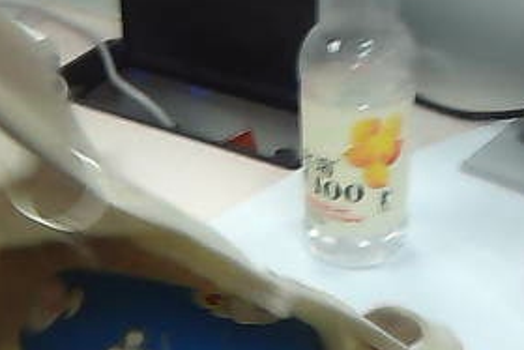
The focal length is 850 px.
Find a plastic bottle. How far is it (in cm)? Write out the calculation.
Location: (356, 57)
Edge pixels: (302, 82), (414, 82)
Span in pixels = 414 - 302 = 112 px
Real span ~ 6.1 cm
Depth = focal length * real span / span in pixels = 850 * 6.1 / 112 = 46.3 cm
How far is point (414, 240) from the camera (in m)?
0.541
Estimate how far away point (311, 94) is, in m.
0.473
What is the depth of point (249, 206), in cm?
57.8
